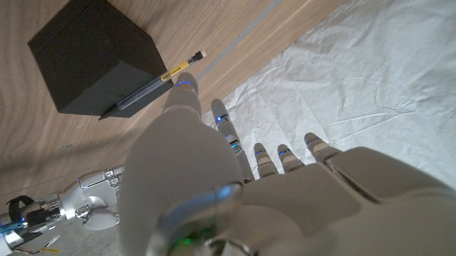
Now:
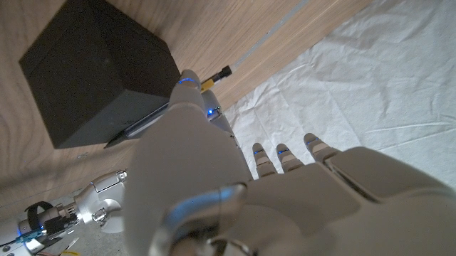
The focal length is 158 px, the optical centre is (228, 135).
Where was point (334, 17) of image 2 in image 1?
[297, 26]
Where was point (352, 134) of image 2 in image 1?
[318, 126]
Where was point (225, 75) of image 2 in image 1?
[198, 59]
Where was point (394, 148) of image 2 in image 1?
[351, 137]
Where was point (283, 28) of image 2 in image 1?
[253, 32]
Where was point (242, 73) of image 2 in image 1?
[221, 72]
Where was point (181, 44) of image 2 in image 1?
[164, 39]
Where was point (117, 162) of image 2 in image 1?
[99, 160]
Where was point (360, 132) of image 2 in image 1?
[324, 125]
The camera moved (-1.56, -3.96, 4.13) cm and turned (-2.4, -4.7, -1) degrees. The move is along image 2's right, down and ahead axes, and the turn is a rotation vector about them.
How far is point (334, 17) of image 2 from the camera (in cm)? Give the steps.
Same point in image 1: (297, 26)
Lens distortion: small, but non-square pixels can throw off triangulation
Depth by eye: about 36.3 cm
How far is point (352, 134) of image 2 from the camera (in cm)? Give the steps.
Same point in image 1: (318, 126)
Lens distortion: small
With the camera's turn undone = (318, 126) rotated by (2.4, 4.7, 1) degrees = (337, 120)
Shift in x = 337 - 352 = -15 px
Pixels from centre = 337 - 228 = 109 px
Depth = (focal length * move right - pixels from centre * move ahead) / shift = (158 * (-1.56) - 109 * 4.13) / (-15) = (-246.48 - 450.17) / (-15) = -696.65 / (-15) = 46.4 cm
